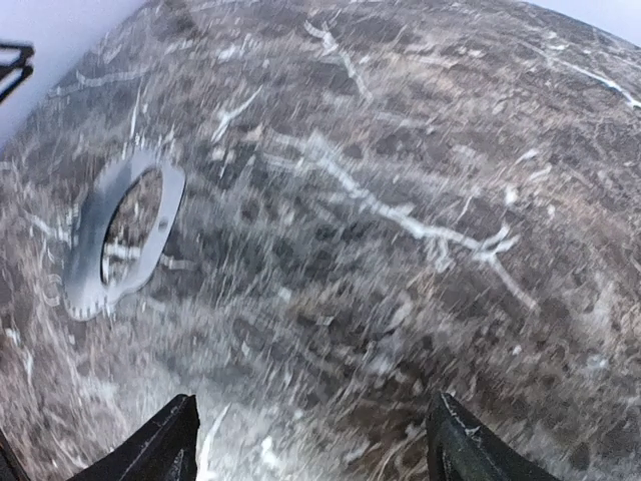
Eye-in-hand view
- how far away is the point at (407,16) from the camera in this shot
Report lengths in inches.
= 12.3
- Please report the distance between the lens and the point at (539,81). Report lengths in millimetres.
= 239
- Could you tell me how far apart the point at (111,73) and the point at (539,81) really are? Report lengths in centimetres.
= 53.2
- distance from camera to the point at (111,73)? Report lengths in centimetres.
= 40.2
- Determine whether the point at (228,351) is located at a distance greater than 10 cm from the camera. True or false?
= true
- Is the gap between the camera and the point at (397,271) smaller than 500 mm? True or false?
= true
